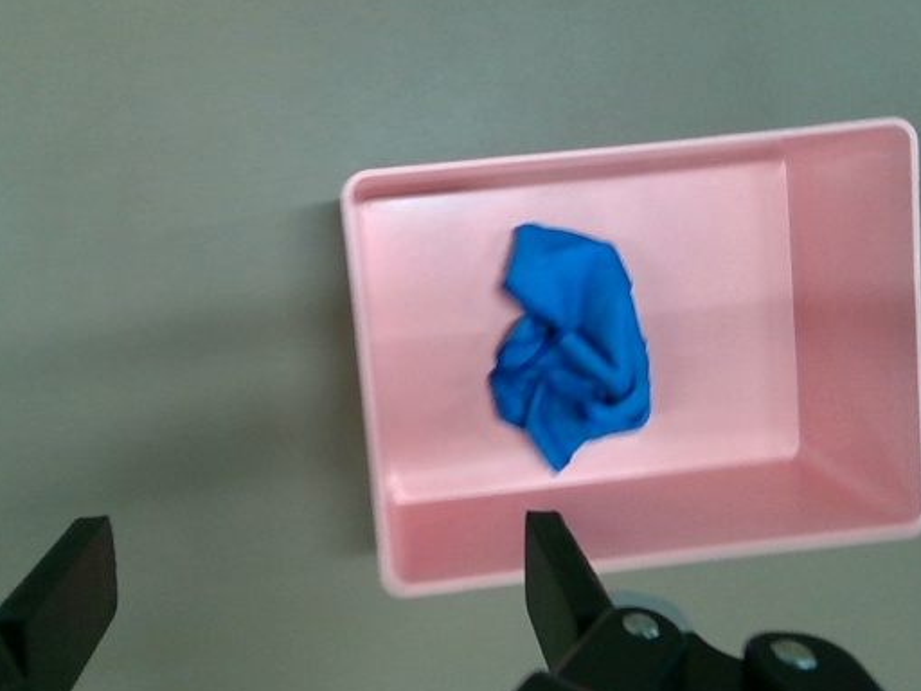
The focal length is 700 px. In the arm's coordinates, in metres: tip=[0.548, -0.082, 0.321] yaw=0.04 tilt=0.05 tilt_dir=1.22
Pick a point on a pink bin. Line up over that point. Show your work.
Pink bin: at (367, 378)
Where the gripper would land: (337, 327)
Offset right in the picture ≈ 0.018 m
Offset up in the picture ≈ -0.018 m
Picture right, in the arm's axes = (cos(yaw), sin(yaw)) = (cos(0.04), sin(0.04)) = (0.999, 0.040)
Picture up, in the arm's axes = (-sin(yaw), cos(yaw)) = (-0.040, 0.999)
Move = offset right × picture right + offset up × picture up = 0.018 × (0.999, 0.040) + (-0.018) × (-0.040, 0.999) = (0.019, -0.017) m
New position = tip + move = (0.548, -0.082) + (0.019, -0.017) = (0.567, -0.099) m
Distance to move = √(0.019² + (-0.017)²) = 0.025 m
Lined up to begin with (within 0.02 m)? 0.025 ≥ 0.02, so no
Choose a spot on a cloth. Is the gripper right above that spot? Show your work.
Cloth: at (571, 348)
Where the gripper would land: (337, 327)
Offset right in the picture ≈ 0.148 m
Offset up in the picture ≈ -0.009 m
Picture right, in the arm's axes = (cos(yaw), sin(yaw)) = (cos(0.04), sin(0.04)) = (0.999, 0.040)
Picture up, in the arm's axes = (-sin(yaw), cos(yaw)) = (-0.040, 0.999)
Move = offset right × picture right + offset up × picture up = 0.148 × (0.999, 0.040) + (-0.009) × (-0.040, 0.999) = (0.148, -0.003) m
New position = tip + move = (0.548, -0.082) + (0.148, -0.003) = (0.696, -0.085) m
Distance to move = √(0.148² + (-0.003)²) = 0.148 m
Lined up (within 0.02 m)? 0.148 ≥ 0.02, so no
